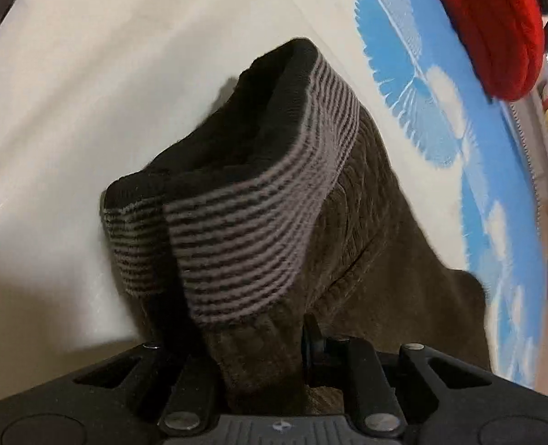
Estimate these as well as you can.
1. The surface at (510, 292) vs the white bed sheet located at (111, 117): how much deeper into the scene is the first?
51 centimeters
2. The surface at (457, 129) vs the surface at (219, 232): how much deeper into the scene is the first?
39 centimeters
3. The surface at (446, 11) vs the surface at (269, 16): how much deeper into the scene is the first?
41 centimeters
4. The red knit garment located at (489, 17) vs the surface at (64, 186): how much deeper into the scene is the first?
45 centimeters
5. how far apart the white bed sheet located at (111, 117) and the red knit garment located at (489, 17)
84 centimeters
